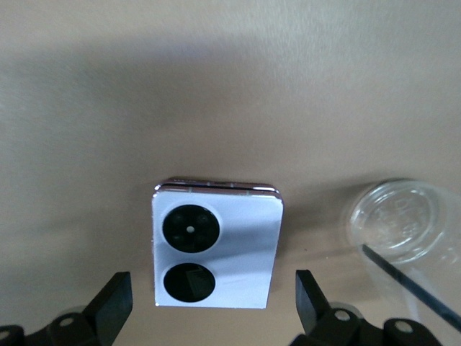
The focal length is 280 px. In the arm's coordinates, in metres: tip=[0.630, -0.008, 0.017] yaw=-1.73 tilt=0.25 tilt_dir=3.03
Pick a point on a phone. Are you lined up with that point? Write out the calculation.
Phone: pixel (217, 228)
Spot straight below the gripper: (214, 264)
Gap right in the picture ≈ 0.003 m
Gap up in the picture ≈ 0.027 m
Picture right, in the arm's axes = (cos(yaw), sin(yaw)) = (cos(-1.73), sin(-1.73)) = (-0.159, -0.987)
Picture up, in the arm's axes = (-sin(yaw), cos(yaw)) = (0.987, -0.159)
Move = gap right · picture right + gap up · picture up = 0.003 · (-0.159, -0.987) + 0.027 · (0.987, -0.159) = (0.026, -0.007) m
New position = tip + move = (0.630, -0.008) + (0.026, -0.007) = (0.656, -0.015) m
Distance to move = √(0.026² + (-0.007)²) = 0.027 m
Lined up (within 0.02 m)? 0.027 ≥ 0.02, so no
